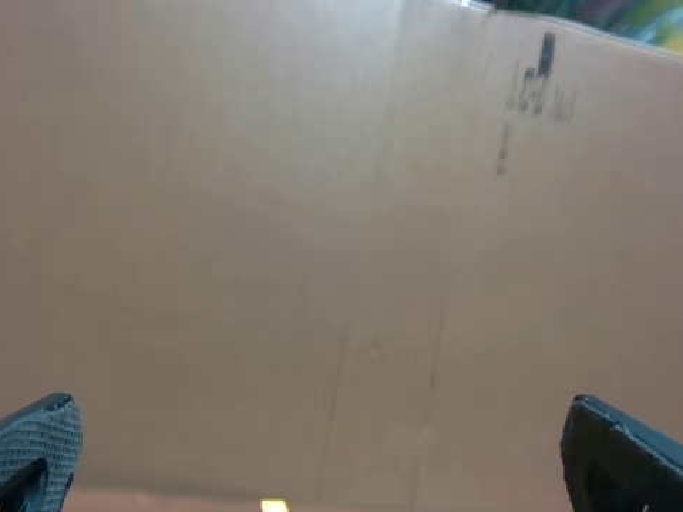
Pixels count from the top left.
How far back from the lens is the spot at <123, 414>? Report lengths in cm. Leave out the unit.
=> 60.7
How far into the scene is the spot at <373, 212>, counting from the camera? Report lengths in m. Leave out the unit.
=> 0.669
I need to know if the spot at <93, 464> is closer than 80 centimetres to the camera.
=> yes
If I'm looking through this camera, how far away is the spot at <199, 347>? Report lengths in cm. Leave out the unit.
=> 62.5
